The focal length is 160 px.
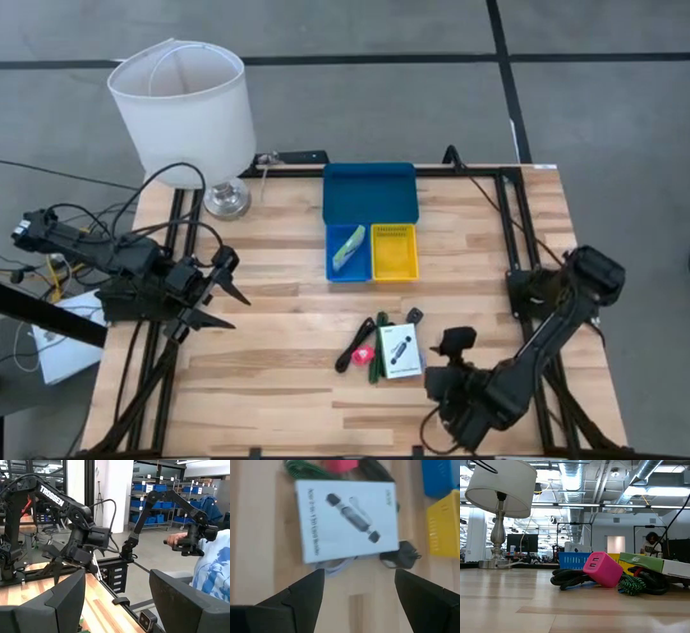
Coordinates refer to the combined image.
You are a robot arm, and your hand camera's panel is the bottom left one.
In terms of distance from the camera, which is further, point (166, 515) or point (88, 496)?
point (166, 515)

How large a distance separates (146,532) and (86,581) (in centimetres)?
505.9

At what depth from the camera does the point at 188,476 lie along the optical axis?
5103 millimetres

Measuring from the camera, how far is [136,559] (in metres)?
3.319

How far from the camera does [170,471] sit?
198.07 inches

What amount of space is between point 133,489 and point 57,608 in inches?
202.32

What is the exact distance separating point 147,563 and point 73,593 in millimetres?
3172

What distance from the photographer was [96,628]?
475 mm

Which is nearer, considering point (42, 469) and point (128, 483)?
point (42, 469)

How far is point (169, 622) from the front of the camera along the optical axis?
0.083 m

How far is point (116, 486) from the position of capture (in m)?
4.133

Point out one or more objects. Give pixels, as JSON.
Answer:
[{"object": "blue shirt", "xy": [227, 572]}]

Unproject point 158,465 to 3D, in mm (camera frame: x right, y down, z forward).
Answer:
(1263, -2367, 4829)

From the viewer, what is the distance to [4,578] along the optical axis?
25.02 inches

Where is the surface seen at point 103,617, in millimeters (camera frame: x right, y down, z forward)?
(-36, 231, 521)

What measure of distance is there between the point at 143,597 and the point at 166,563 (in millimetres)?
1324

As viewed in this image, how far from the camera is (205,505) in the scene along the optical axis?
4.383 meters
